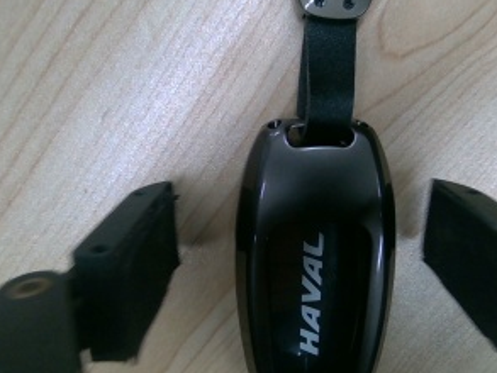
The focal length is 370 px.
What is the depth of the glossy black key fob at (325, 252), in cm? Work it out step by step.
Physical size ≈ 3.3 cm
Edge pixels: (238, 252), (392, 252)
Size in the image = 392 − 238 = 154 px
Depth = focal length × physical size ÷ size in the image = 370 × 3.3 ÷ 154 = 7.9 cm
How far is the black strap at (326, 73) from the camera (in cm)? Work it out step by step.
Physical size ≈ 3.1 cm
Edge pixels: (324, 143), (329, 20)
Size in the image = √((329 − 324)² + (143 − 20)²) = 123 px
Depth = focal length × physical size ÷ size in the image = 370 × 3.1 ÷ 123 = 9.3 cm
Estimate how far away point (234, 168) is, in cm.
10.4
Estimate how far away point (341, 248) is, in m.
0.083
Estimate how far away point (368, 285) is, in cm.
8.1
